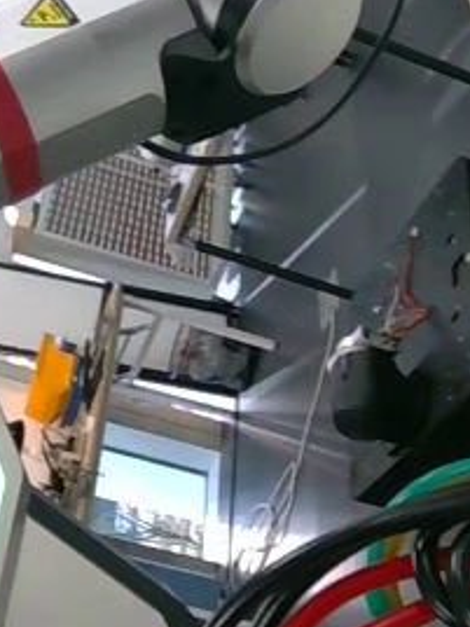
Work out how far pixel column 230, row 359 is from the camera's viewpoint.
a) 4.06 m b) 6.32 m
Answer: a) 4.06 m
Say how far pixel column 164, row 492 is from pixel column 298, row 197.
a) 2.82 m b) 2.00 m c) 1.41 m d) 1.00 m
Answer: c) 1.41 m
Pixel column 454, row 225 is how far from pixel column 120, row 443?
a) 2.28 m b) 4.62 m
Answer: a) 2.28 m
Quick one: depth of pixel column 454, row 225?
a) 1.22 m b) 3.98 m c) 2.21 m
Answer: c) 2.21 m
What's the z-distance of pixel column 291, row 265 from the camera?
a) 3.93 m b) 2.23 m
Answer: a) 3.93 m
Estimate depth: pixel column 120, row 443.
a) 2.06 m b) 15.97 m c) 8.07 m d) 4.08 m
Answer: d) 4.08 m
How far away from the viewer does pixel column 164, row 492 sit?
a) 8.06 m b) 3.96 m
Answer: b) 3.96 m
Say whether pixel column 298, row 197 sits closer to the lens than pixel column 235, row 8 does.
a) Yes b) No
Answer: b) No
